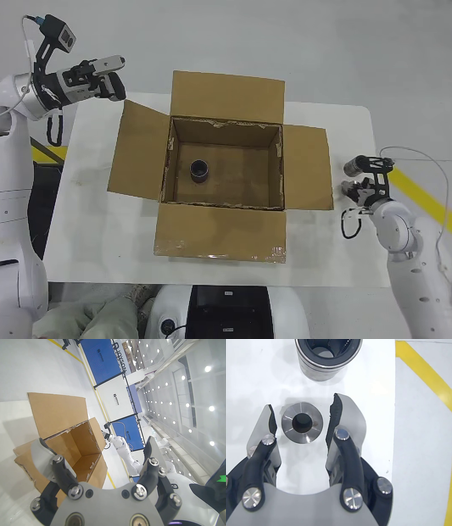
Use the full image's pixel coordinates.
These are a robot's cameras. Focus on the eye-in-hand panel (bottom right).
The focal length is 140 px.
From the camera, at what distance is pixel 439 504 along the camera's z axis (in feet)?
3.401

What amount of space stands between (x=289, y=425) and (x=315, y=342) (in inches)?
3.81

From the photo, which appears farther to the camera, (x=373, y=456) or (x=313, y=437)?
(x=373, y=456)

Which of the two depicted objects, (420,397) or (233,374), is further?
(420,397)

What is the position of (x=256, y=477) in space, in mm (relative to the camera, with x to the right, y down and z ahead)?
(-41, 23, 64)

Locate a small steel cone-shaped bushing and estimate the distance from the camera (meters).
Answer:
(301, 423), 0.115 meters

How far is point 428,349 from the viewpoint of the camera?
807 millimetres

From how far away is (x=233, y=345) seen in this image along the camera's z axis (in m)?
0.124

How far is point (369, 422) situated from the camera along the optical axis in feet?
0.599

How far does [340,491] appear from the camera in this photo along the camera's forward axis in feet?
0.227

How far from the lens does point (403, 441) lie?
89.0cm

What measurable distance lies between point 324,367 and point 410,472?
0.989 m

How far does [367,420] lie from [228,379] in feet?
0.608

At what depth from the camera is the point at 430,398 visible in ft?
2.856

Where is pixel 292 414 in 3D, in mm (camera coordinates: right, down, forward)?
(-40, -15, 110)

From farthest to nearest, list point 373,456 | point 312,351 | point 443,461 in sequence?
point 443,461 > point 373,456 > point 312,351

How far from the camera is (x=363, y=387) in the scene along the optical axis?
0.559 feet

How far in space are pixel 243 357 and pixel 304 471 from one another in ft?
0.545
